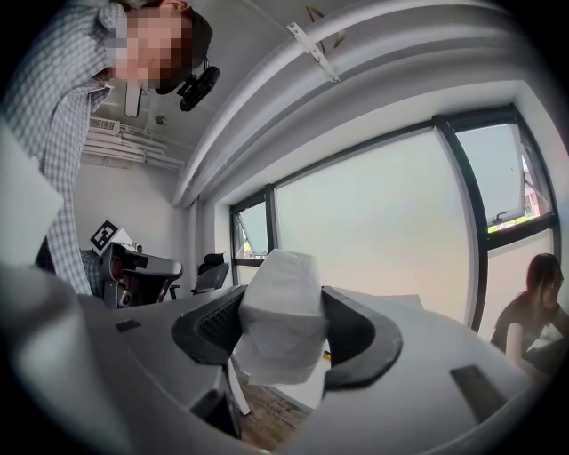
Which is farther from the spot the photo was taken from, the surface at column 257, row 221 or the surface at column 261, row 179? Use a full sentence. Answer: For the surface at column 257, row 221 versus the surface at column 261, row 179, the deeper object is the surface at column 257, row 221.
Which is farther from the spot the photo was taken from, the surface at column 373, row 290 or the surface at column 251, row 260? Use a full sentence. Answer: For the surface at column 373, row 290 versus the surface at column 251, row 260, the deeper object is the surface at column 251, row 260.
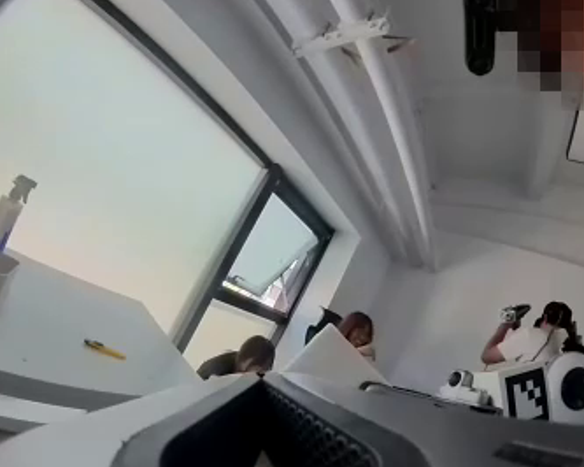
Which is farther from the spot the photo was taken from, the surface at column 176, row 227 or the surface at column 137, row 344? Use a full sentence. Answer: For the surface at column 176, row 227 versus the surface at column 137, row 344, the deeper object is the surface at column 176, row 227.
Which is farther from the spot the photo was taken from, the surface at column 504, row 229 or the surface at column 160, row 95? Use a full sentence. Answer: For the surface at column 504, row 229 versus the surface at column 160, row 95, the deeper object is the surface at column 504, row 229.
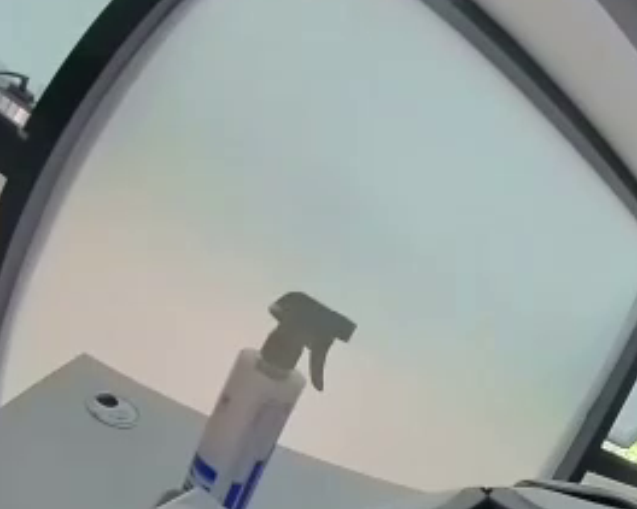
Which is farther from the spot the photo was taken from, the surface at column 413, row 401 or the surface at column 182, row 425? Use a full sentence. Answer: For the surface at column 413, row 401 versus the surface at column 182, row 425, the deeper object is the surface at column 413, row 401.
